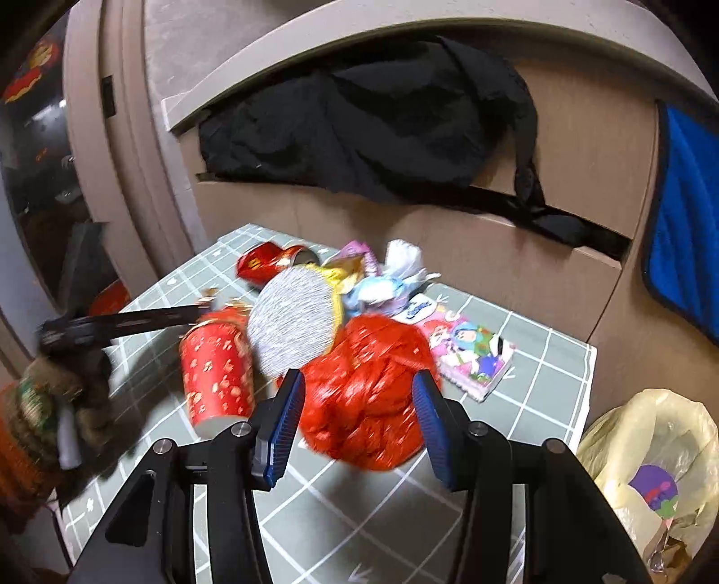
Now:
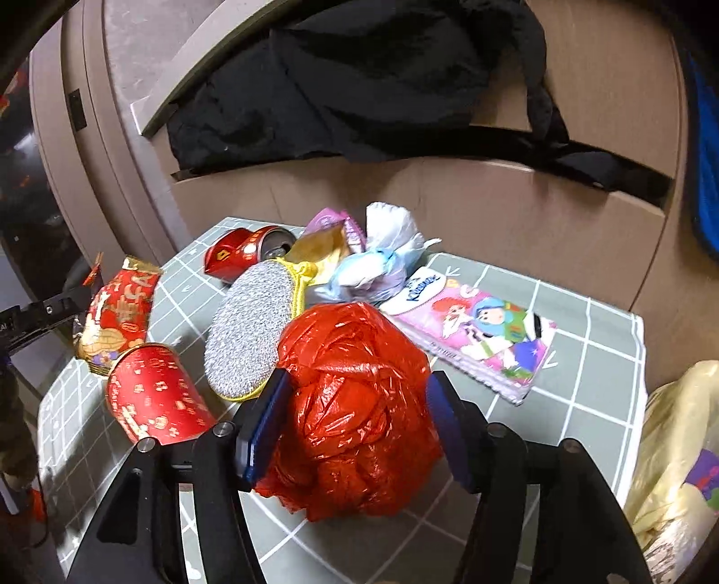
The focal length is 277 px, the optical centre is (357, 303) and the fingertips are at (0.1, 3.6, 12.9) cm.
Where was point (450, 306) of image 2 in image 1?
[436, 326]
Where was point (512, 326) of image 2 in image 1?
[480, 344]
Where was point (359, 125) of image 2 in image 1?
[382, 171]
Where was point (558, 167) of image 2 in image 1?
[534, 226]
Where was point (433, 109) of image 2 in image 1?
[445, 172]
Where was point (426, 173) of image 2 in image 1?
[430, 217]
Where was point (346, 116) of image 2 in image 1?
[372, 162]
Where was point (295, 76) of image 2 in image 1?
[332, 117]
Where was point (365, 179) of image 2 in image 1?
[380, 214]
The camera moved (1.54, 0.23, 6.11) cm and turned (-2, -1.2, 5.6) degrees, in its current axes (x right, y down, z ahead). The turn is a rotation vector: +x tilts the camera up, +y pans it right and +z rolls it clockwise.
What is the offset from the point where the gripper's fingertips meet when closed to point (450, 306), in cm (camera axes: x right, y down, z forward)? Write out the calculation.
In image 1: (436, 326)
Lens distortion: small
With the camera's turn undone = (436, 326) rotated by (2, 1.2, -5.6) degrees = (444, 308)
Disparity in x = 444 - 450 = -6 px, too small to triangulate
Depth by eye ≈ 16.6 cm
Right of the camera ≈ 5.8 cm
Down from the camera ≈ 0.2 cm
From the fingertips = (right, down, depth) - fingertips = (5.8, 0.2, 16.6) - (0.1, 3.6, 12.9) = (5.7, -3.4, 3.7) cm
Between the fingers? no
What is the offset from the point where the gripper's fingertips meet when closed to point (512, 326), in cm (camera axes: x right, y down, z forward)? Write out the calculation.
In image 1: (480, 344)
Lens distortion: too large to triangulate
Depth by eye ≈ 14.3 cm
Right of the camera ≈ 9.1 cm
Down from the camera ≈ 1.4 cm
From the fingertips = (right, down, depth) - fingertips = (9.1, 1.4, 14.3) - (0.1, 3.6, 12.9) = (9.0, -2.2, 1.4) cm
Between the fingers? no
